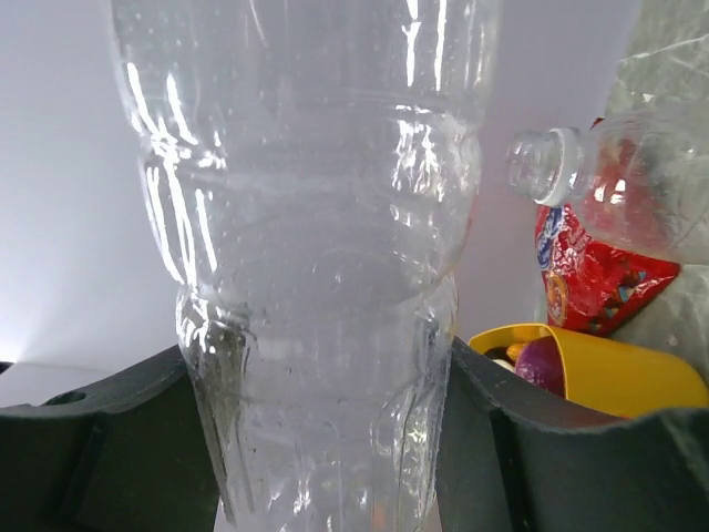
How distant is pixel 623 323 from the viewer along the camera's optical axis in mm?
431

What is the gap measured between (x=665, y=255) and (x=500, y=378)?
0.14 m

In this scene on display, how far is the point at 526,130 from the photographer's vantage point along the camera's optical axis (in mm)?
570

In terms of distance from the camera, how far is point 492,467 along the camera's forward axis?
0.250 ft

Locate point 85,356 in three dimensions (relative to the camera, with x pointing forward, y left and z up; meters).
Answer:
(0.841, 0.523, -0.171)

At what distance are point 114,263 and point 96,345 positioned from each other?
19.9cm

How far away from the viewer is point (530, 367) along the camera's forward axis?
38.6 centimetres

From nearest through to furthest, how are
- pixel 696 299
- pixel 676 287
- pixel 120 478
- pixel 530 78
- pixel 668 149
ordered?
pixel 120 478
pixel 668 149
pixel 696 299
pixel 676 287
pixel 530 78

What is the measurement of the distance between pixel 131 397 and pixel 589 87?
0.62 metres

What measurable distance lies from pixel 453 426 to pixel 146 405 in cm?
6.6

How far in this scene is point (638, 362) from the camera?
0.32 metres

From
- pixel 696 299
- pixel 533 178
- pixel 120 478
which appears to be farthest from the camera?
pixel 696 299

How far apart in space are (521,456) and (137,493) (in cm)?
6.5

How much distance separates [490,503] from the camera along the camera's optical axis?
78 millimetres

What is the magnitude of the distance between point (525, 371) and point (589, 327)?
0.403ft

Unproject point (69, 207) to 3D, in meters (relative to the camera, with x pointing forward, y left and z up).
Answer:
(0.695, 0.459, 0.099)

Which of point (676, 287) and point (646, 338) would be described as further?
point (646, 338)

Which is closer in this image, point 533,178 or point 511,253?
point 533,178

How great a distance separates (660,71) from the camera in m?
0.43

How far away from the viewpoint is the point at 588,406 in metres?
0.29

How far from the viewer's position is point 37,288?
2.534ft

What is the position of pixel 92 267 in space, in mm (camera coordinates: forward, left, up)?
(746, 452, 2)

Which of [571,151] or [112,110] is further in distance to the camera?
[112,110]
